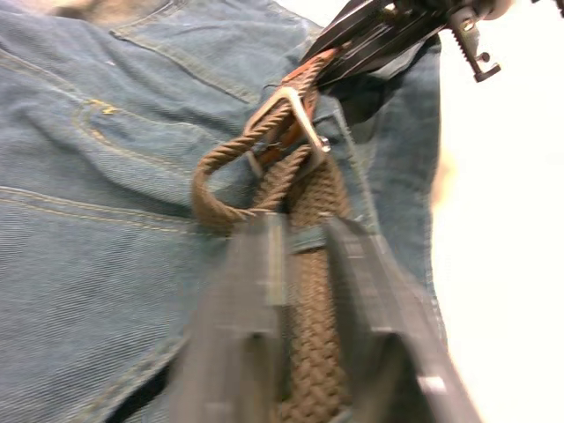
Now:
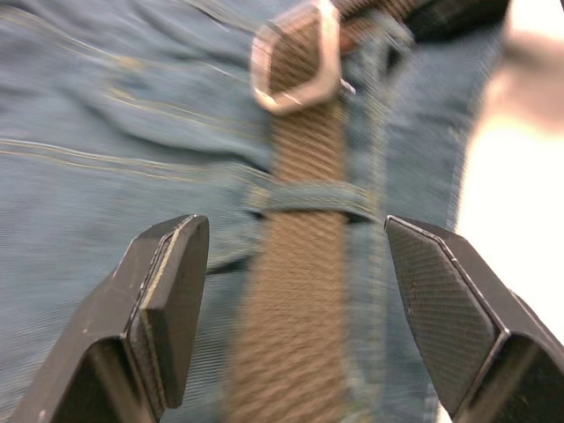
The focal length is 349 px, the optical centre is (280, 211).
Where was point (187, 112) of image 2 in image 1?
[174, 165]
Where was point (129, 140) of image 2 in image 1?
[111, 191]
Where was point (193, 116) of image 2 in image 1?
[180, 170]
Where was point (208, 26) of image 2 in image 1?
[186, 82]
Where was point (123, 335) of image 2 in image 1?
on the gripper
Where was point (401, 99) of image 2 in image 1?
[375, 164]
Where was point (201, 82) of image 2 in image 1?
[185, 136]
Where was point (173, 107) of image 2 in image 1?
[158, 159]
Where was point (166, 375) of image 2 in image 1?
on the gripper
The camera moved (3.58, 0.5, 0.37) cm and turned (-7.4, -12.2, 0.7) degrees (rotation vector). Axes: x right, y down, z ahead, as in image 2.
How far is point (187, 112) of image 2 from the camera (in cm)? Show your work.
Match in image 1: (174, 165)
Lens distortion: small
Corrected for the turn = (174, 165) rotated by (7.4, 12.2, -0.7) degrees = (249, 122)
Disparity in x = 249 - 187 = 62 px
Pixels from centre = 249 - 280 = -31 px
Depth = (focal length * move right - pixels from centre * move ahead) / disparity = (349 * 3.58 - (-31) * 0.37) / 62 = (1249.42 - (-11.47)) / 62 = 1260.89 / 62 = 20.3 cm
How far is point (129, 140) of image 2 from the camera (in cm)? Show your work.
Match in image 1: (111, 191)
Lens distortion: small
Corrected for the turn = (111, 191) rotated by (7.4, 12.2, -0.7) degrees = (193, 150)
Disparity in x = 193 - 129 = 64 px
Pixels from centre = 193 - 280 = -87 px
Depth = (focal length * move right - pixels from centre * move ahead) / disparity = (349 * 3.58 - (-87) * 0.37) / 64 = (1249.42 - (-32.19)) / 64 = 1281.61 / 64 = 20.0 cm
